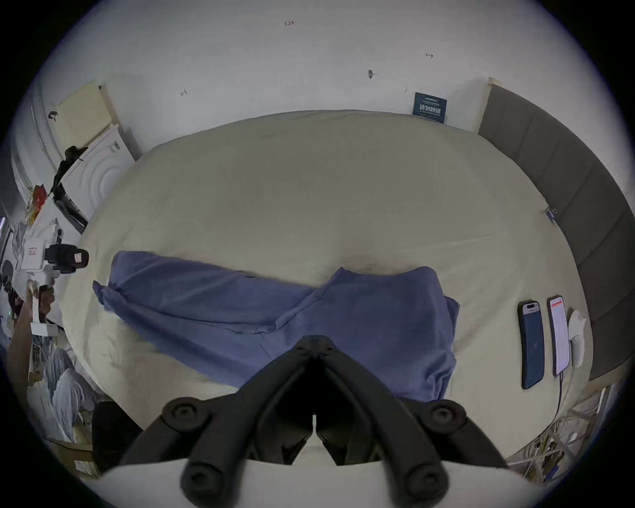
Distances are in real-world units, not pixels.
(1) dist the spot at pixel 362,229 to the spot at pixel 384,347?
Solution: About 17.8cm
(2) Please report the distance between the lens and the spot at pixel 462,214.
Solution: About 28.5cm
(3) What's the camera depth reading for the spot at pixel 398,382?
Solution: About 14.0cm
(4) In the actual world, the spot at pixel 208,291 is how far from the spot at pixel 398,382?
Solution: About 24.7cm
